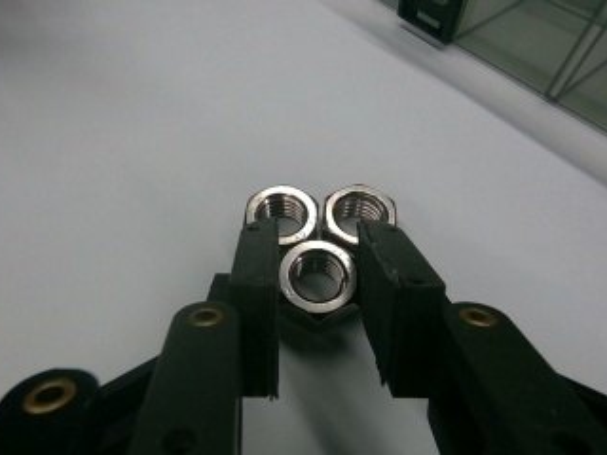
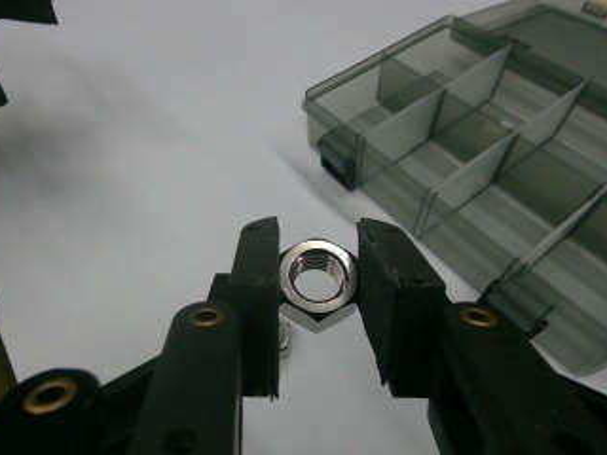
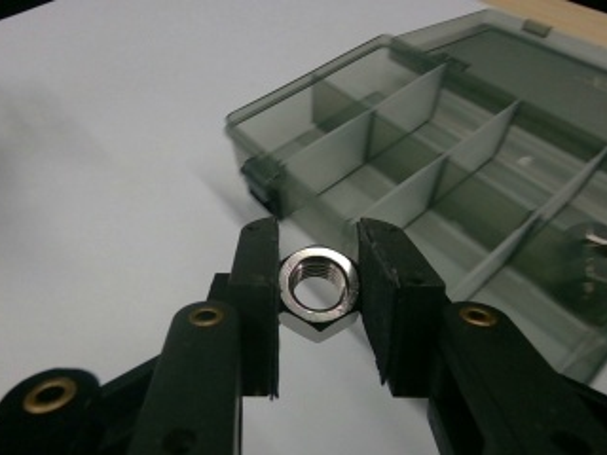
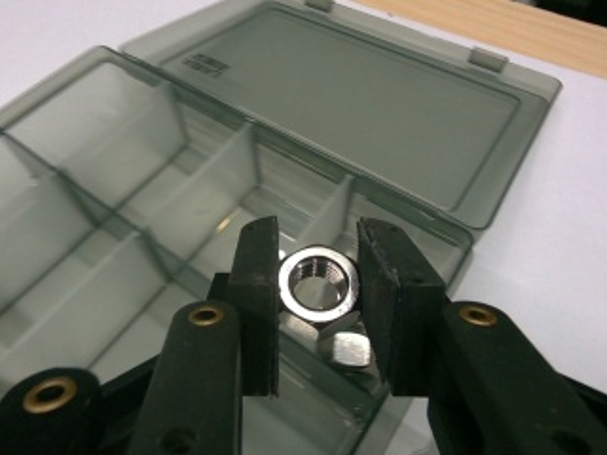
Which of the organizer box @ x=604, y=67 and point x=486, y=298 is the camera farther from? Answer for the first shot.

The organizer box @ x=604, y=67

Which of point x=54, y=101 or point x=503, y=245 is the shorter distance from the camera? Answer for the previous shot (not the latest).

Point x=503, y=245

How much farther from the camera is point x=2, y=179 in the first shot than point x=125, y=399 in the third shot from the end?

75 millimetres

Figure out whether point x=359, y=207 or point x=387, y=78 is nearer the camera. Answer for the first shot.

Point x=359, y=207

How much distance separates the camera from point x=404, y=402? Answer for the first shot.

102 millimetres

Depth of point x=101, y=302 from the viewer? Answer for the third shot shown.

203 millimetres

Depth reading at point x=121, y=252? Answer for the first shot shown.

123 millimetres

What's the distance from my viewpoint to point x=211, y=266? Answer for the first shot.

121 millimetres

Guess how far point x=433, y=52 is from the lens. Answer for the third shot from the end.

289 millimetres

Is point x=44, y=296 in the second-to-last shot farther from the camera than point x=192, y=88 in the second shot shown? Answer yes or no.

No

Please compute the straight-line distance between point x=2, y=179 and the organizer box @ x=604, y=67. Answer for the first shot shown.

206 millimetres

